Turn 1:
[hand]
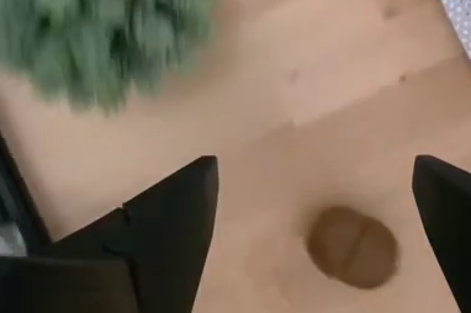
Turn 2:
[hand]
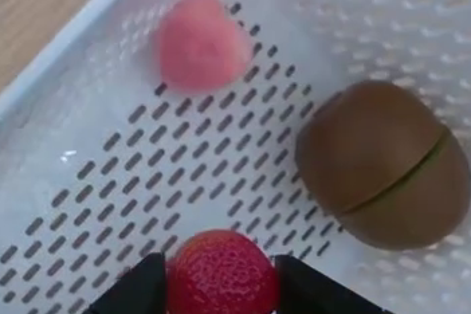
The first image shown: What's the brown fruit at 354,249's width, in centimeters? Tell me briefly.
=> Just about 7.3 cm.
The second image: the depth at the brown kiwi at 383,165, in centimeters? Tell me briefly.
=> 14.7 cm or so.
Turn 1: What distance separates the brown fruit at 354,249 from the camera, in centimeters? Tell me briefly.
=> Maybe 30.7 cm.
